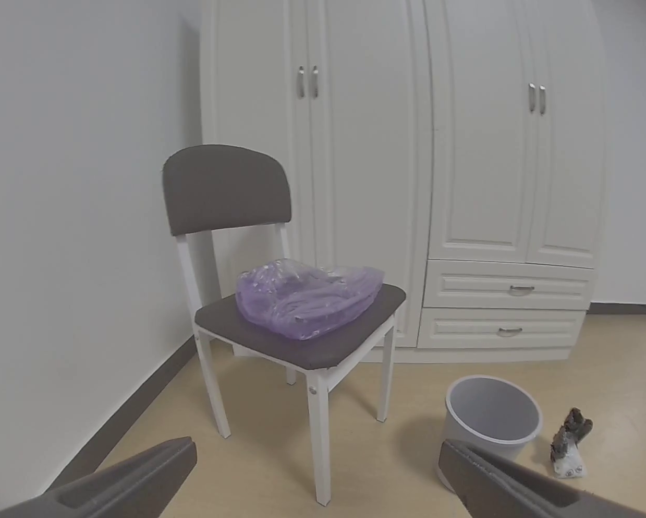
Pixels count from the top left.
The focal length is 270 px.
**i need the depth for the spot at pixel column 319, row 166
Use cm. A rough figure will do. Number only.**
91

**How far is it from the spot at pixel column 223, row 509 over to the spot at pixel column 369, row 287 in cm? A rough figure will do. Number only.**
63

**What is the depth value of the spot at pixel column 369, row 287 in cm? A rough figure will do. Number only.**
55

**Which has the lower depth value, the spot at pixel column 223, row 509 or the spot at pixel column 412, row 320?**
spot at pixel column 223, row 509

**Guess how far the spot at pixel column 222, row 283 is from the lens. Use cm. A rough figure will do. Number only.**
104

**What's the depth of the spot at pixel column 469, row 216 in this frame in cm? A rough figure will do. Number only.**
89

